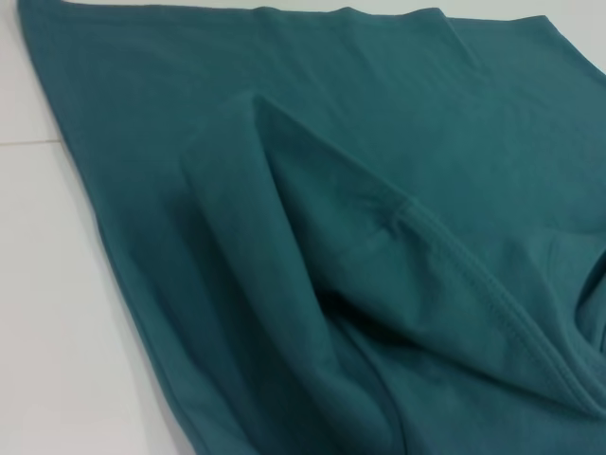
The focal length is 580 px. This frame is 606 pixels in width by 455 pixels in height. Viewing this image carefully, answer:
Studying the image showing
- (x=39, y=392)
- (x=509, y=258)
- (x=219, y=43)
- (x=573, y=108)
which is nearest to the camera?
(x=39, y=392)

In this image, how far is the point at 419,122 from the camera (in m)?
0.420

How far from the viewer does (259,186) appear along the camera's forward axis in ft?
0.793

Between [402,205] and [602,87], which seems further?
[602,87]

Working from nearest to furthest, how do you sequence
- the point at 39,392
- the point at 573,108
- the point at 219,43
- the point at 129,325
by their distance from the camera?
1. the point at 39,392
2. the point at 129,325
3. the point at 219,43
4. the point at 573,108

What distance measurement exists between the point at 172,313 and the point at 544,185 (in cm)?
28.3

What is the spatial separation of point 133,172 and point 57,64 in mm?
99

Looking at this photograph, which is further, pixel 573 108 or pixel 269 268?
pixel 573 108

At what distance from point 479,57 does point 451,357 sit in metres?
0.357

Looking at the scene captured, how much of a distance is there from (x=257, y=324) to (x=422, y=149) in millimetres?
201

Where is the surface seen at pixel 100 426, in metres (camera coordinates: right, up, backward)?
(-0.071, -0.070, -0.210)

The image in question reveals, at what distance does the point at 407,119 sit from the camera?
1.368 feet

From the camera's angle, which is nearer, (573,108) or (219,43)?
(219,43)

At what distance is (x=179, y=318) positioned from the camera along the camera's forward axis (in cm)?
24.7

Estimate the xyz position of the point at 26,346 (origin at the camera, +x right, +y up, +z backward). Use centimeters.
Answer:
(-10.3, -4.4, -22.3)

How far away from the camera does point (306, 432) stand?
227 mm

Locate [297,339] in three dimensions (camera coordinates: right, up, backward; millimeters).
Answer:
(0, -45, -237)

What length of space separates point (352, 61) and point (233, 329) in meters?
0.281

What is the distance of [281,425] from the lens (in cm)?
22.6

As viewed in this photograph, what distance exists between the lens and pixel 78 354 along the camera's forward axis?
0.742ft

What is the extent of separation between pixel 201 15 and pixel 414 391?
0.322 m

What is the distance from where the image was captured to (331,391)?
0.232m

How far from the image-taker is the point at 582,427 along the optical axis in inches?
10.39
